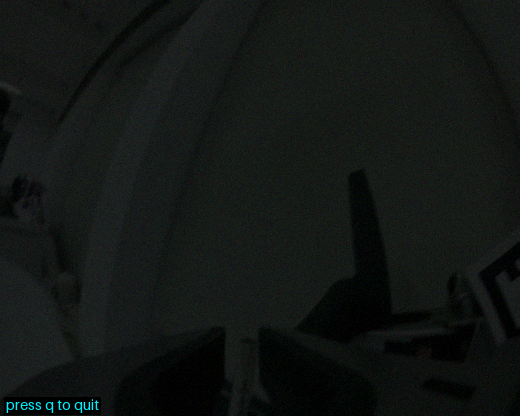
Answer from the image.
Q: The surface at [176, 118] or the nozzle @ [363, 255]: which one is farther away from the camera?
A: the surface at [176, 118]
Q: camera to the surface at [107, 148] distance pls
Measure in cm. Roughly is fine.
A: 100 centimetres
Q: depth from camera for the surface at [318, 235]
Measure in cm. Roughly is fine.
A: 38 centimetres
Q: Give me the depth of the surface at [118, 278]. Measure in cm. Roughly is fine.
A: 35 centimetres
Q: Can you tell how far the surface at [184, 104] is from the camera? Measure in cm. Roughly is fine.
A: 48 centimetres
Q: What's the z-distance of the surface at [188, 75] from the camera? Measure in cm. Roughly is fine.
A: 47 centimetres
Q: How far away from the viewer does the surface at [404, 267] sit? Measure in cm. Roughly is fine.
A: 30 centimetres
